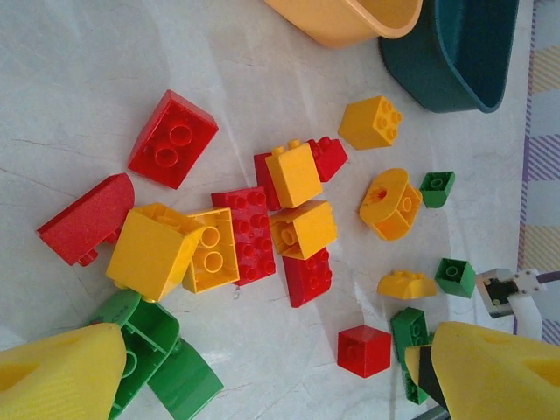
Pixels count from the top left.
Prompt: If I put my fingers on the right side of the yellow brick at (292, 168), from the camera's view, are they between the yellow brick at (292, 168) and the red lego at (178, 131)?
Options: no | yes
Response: no

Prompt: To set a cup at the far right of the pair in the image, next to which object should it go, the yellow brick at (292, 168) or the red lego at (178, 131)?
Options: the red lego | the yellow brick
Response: the yellow brick

